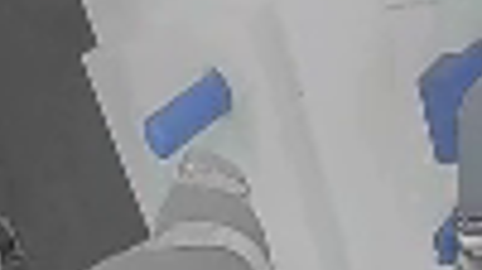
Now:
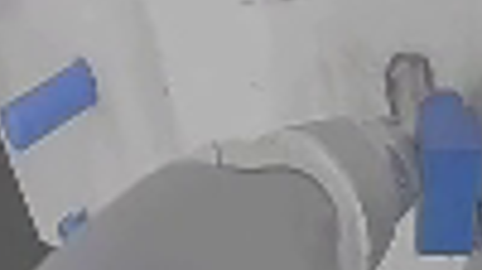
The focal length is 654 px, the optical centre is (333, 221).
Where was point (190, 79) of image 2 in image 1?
[329, 85]
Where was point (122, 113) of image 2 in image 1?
[256, 118]
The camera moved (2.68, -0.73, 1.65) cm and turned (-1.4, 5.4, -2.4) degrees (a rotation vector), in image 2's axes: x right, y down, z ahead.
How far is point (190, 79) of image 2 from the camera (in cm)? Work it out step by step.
Same point in image 1: (329, 85)
Lens distortion: too large to triangulate
Depth ~ 21.8 cm
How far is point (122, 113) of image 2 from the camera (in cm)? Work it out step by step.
Same point in image 1: (256, 118)
Lens distortion: too large to triangulate
Depth ~ 23.5 cm
